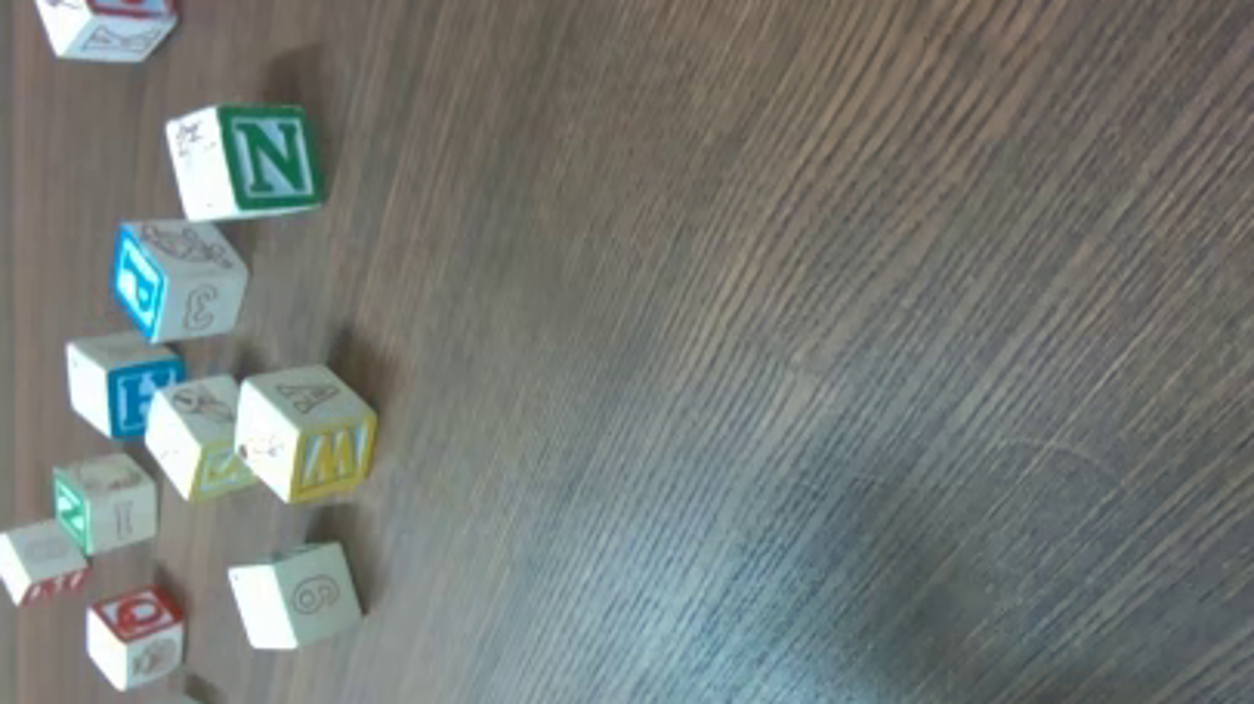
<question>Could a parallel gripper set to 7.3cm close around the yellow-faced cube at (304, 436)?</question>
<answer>yes</answer>
